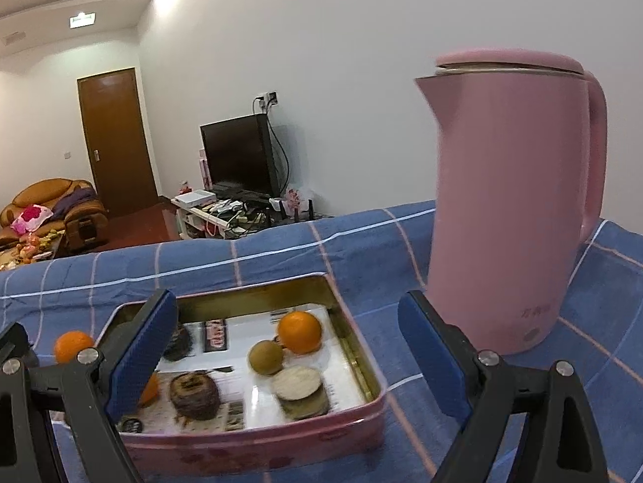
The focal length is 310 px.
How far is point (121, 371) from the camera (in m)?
0.065
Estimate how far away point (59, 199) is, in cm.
294.7
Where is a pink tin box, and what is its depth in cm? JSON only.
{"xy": [263, 438], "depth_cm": 12.1}
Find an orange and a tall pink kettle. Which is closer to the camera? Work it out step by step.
Orange: at (299, 331), depth ~ 22.3 cm
Tall pink kettle: at (516, 205), depth ~ 14.5 cm
Depths: 14.5 < 22.3
Answer: tall pink kettle
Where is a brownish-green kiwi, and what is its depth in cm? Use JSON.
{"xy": [266, 357], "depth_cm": 20.5}
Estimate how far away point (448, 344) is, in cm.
7.5
